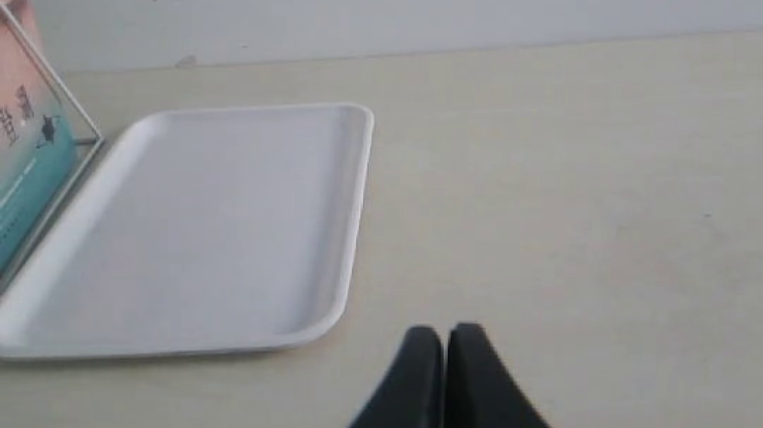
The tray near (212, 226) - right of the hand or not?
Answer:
no
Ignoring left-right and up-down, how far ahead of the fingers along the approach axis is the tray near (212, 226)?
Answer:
31.3 cm
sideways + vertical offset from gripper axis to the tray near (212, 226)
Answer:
14.8 cm left, then 10.7 cm down
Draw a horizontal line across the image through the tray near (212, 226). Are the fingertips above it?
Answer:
no
